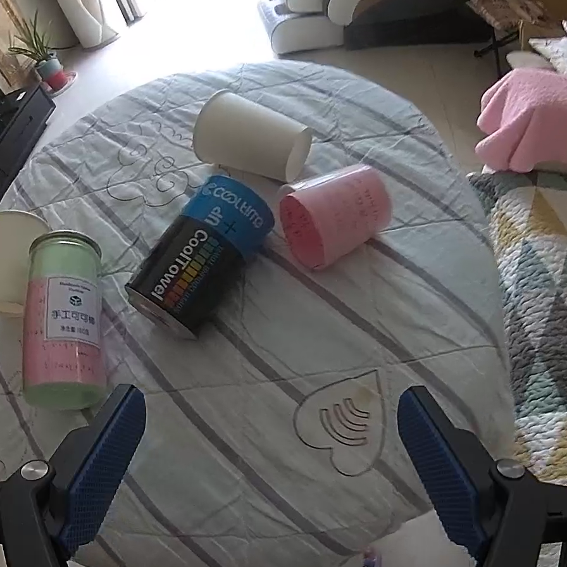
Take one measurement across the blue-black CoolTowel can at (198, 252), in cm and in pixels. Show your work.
Real size ≈ 6.2 cm
Opposite edges: (165, 229), (237, 280)
Size in the image = √((237 − 165)² + (280 − 229)²) = 88 px
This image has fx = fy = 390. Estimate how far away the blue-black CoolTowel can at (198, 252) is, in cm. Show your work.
Distance from the camera = focal length × real size / size in the image = 390 × 6.2 / 88 = 27.5 cm
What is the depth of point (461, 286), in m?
0.272
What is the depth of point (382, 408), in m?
0.244
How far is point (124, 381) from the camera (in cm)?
28.5
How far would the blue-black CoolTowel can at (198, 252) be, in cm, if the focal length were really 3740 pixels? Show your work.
Distance from the camera = focal length × real size / size in the image = 3740 × 6.2 / 88 = 263.5 cm
